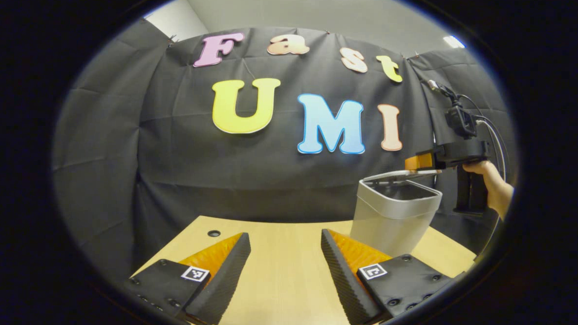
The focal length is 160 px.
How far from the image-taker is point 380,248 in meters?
0.302

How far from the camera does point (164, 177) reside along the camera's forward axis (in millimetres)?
669

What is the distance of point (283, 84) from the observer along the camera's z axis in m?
0.708

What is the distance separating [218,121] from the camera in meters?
0.684

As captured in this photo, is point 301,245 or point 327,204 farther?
point 327,204

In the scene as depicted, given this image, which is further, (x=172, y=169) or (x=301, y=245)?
(x=172, y=169)

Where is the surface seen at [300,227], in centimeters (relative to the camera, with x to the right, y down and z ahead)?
(5.9, 35.7, 69.5)

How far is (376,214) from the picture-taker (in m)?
0.338

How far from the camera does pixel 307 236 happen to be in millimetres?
611

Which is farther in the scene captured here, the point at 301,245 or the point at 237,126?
the point at 237,126

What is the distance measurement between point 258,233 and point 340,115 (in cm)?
75.9

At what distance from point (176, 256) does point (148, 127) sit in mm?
808

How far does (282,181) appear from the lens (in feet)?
2.435

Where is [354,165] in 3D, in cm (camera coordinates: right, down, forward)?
(34.4, 1.7, 76.3)

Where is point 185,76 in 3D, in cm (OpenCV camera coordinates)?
(-59.3, -58.7, 63.5)

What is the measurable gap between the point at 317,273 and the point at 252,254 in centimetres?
24.7

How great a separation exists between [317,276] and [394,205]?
332 millimetres

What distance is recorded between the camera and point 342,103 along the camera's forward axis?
2.428 feet

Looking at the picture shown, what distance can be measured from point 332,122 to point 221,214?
797 mm

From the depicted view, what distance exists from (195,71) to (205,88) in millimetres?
193

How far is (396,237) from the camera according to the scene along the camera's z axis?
0.286 meters
